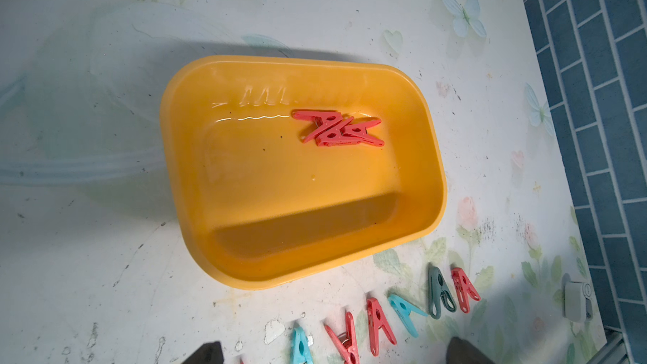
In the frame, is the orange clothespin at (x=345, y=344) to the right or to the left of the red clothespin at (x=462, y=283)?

Left

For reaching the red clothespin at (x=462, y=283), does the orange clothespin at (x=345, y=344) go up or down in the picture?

Up

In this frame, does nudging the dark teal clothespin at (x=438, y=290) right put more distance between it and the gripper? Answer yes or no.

Yes

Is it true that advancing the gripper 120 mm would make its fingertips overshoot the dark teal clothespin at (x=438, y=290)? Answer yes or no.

No

